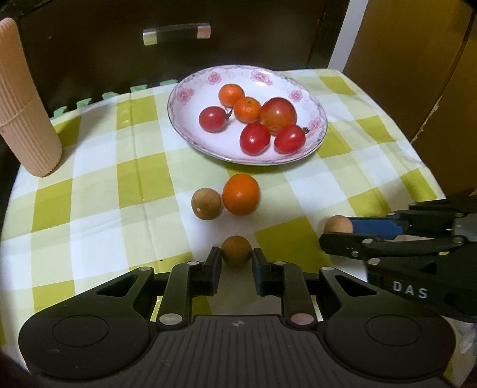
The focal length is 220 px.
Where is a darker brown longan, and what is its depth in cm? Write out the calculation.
Location: (235, 249)
Endpoints: (229, 237), (243, 262)
Apparent size = sqrt((243 - 229)^2 + (262 - 237)^2) = 29 px
True size: about 2.1 cm
Depth = focal length * true size / apparent size = 220 * 2.1 / 29 = 15.9 cm
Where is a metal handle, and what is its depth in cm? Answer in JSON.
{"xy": [176, 31], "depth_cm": 21.4}
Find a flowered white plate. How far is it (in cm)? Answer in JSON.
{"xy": [317, 141], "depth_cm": 21.1}
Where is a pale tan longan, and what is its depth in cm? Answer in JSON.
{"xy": [338, 224], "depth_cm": 16.5}
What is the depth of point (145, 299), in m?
0.079
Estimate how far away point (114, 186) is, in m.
0.195
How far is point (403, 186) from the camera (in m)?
0.239
